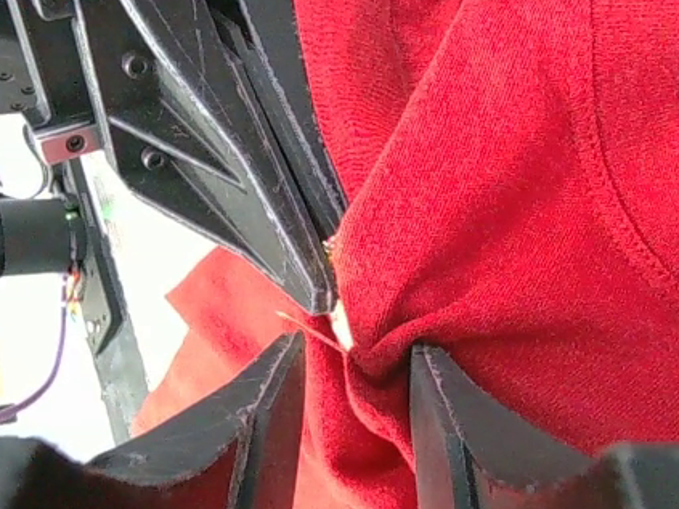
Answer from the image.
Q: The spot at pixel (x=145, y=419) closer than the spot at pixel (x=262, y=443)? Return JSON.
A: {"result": false}
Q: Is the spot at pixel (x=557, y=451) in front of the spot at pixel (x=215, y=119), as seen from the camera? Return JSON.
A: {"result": true}
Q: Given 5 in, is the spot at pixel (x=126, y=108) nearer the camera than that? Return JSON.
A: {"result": false}
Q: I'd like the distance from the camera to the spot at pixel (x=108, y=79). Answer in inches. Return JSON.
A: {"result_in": 6.5}
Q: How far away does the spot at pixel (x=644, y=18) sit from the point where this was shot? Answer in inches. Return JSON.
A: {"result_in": 5.1}
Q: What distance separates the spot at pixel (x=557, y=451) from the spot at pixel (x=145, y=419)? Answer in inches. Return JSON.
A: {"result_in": 15.9}
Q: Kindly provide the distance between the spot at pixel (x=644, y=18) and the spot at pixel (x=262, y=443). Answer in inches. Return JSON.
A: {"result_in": 4.5}
